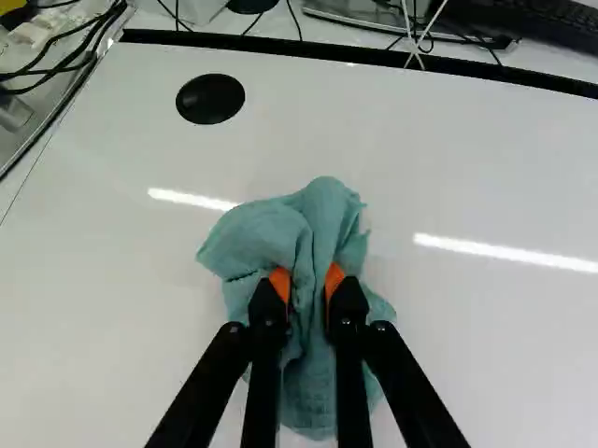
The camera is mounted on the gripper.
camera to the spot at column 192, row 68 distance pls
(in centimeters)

Close to 30.0 centimeters.

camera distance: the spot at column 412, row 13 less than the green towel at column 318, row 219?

no

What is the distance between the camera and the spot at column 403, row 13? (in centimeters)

Around 32.4 centimeters.

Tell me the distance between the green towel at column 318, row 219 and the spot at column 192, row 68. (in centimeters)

I'd say 30.5 centimeters.

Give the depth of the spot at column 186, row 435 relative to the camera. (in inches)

3.1 inches or so.

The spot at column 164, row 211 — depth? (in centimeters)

It's about 23.1 centimeters away.

